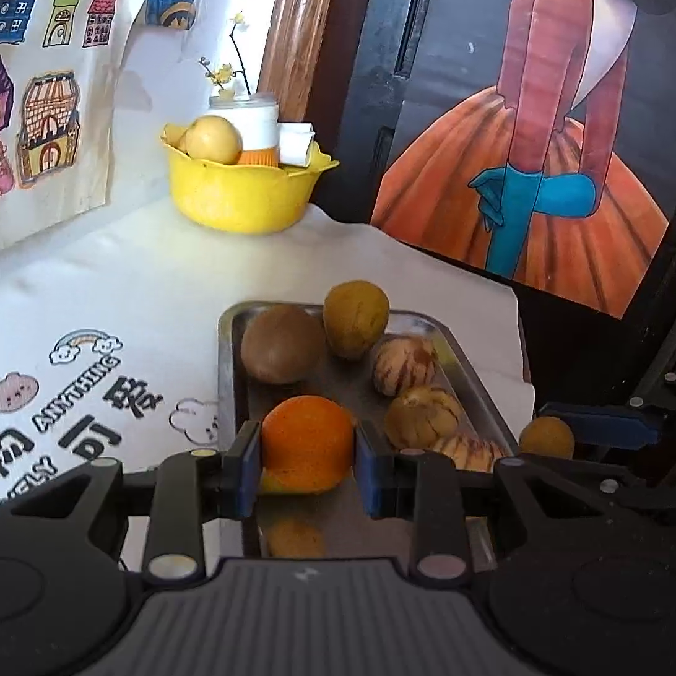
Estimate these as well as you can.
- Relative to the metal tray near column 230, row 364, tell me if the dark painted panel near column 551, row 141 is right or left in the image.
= right
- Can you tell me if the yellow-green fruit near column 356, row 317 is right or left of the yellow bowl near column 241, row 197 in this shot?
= right
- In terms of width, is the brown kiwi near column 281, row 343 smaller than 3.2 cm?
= No.
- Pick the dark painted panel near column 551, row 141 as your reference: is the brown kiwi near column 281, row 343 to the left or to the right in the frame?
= left
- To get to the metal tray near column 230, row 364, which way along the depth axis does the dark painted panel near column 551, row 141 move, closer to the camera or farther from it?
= closer
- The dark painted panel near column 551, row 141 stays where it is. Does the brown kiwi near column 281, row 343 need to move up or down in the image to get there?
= up
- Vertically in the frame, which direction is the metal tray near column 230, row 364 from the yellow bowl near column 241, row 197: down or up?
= down
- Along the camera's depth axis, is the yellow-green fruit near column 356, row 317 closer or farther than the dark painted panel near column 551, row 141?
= closer
